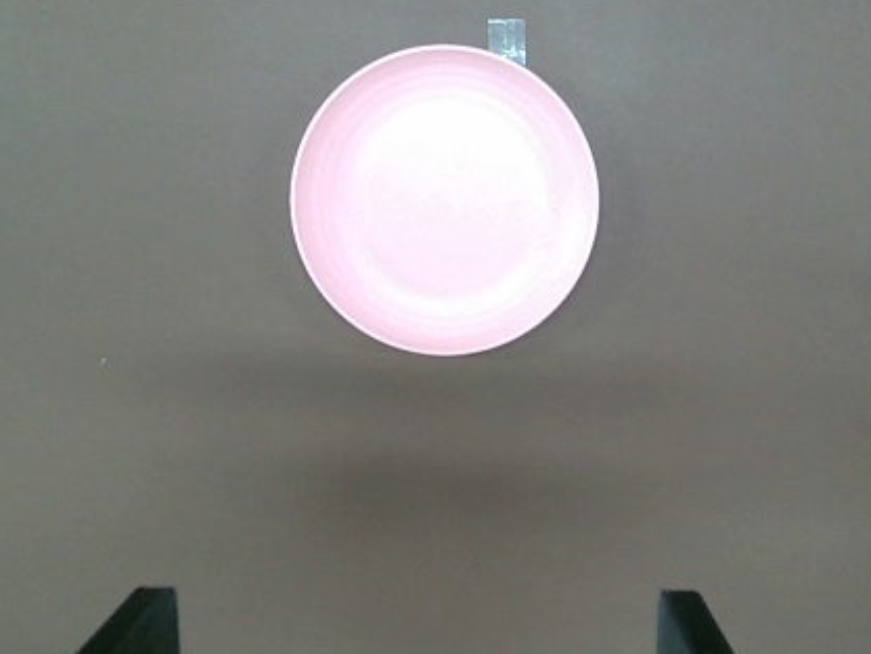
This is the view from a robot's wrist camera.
| gripper-frame vertical shift to the pink plate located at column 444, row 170 | Up by 11.5 cm |
| gripper advance to level with the pink plate | 38.5 cm |
